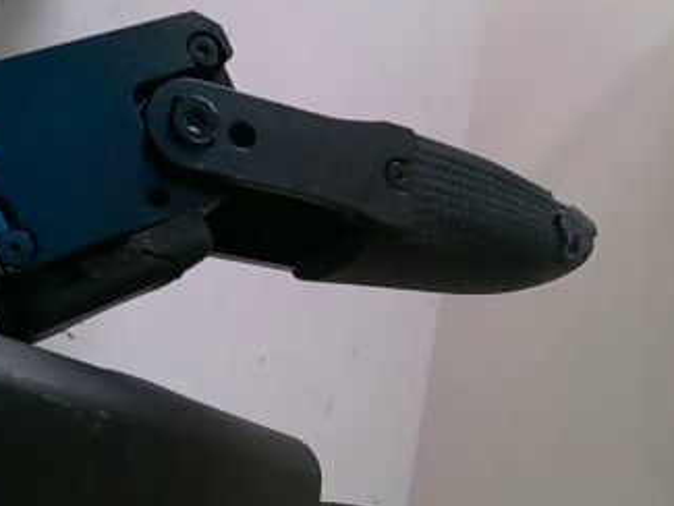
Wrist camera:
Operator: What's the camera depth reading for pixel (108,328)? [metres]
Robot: 0.296 m
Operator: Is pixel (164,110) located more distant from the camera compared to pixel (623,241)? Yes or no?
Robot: no
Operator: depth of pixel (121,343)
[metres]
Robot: 0.303 m
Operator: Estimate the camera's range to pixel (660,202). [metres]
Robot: 0.784 m
